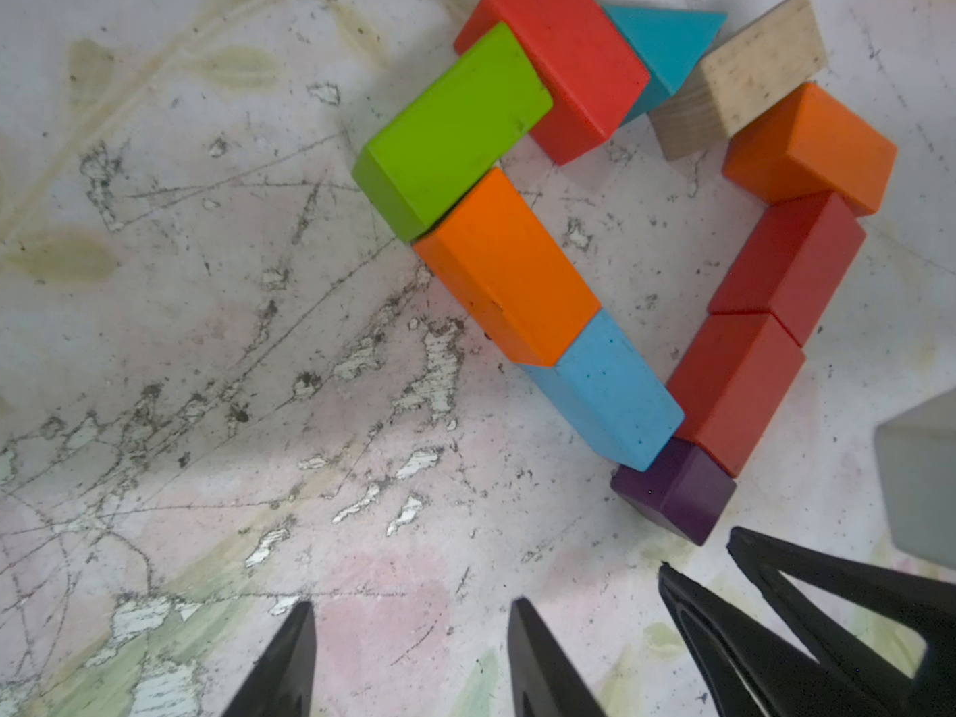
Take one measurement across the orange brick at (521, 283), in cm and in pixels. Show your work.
Actual size ≈ 5.9 cm
Edge pixels: (454, 207), (572, 341)
Size in pixels = √((572 − 454)² + (341 − 207)²) = 179 px
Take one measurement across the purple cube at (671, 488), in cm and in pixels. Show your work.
Actual size ≈ 3.3 cm
Edge pixels: (651, 520), (698, 446)
Size in pixels = √((698 − 651)² + (520 − 446)²) = 88 px
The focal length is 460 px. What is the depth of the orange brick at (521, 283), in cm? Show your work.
Distance = focal length × actual size ÷ size in pixels = 460 × 5.9 ÷ 179 = 15.2 cm
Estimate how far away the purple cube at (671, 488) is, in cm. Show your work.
Distance = focal length × actual size ÷ size in pixels = 460 × 3.3 ÷ 88 = 17.2 cm
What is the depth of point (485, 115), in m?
0.143
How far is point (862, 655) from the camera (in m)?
0.155
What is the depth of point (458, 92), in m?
0.140
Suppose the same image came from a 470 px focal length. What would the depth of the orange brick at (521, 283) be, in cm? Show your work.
Distance = focal length × actual size ÷ size in pixels = 470 × 5.9 ÷ 179 = 15.5 cm
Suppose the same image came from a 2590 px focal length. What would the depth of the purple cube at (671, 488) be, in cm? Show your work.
Distance = focal length × actual size ÷ size in pixels = 2590 × 3.3 ÷ 88 = 97.1 cm
